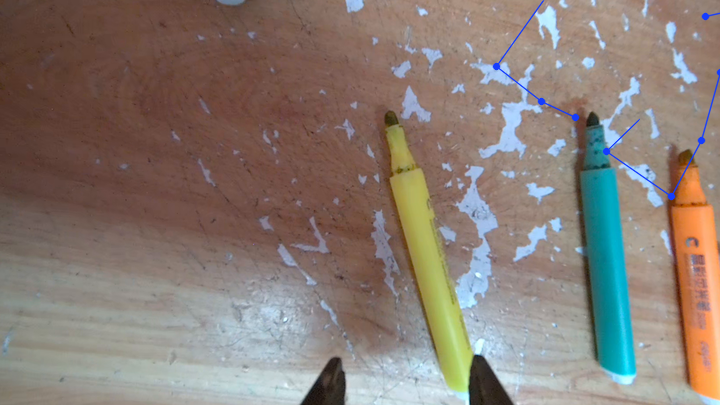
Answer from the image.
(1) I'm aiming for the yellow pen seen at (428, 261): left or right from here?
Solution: Right, I think.
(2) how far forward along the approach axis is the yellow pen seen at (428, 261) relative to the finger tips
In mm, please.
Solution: 43 mm along the approach axis.
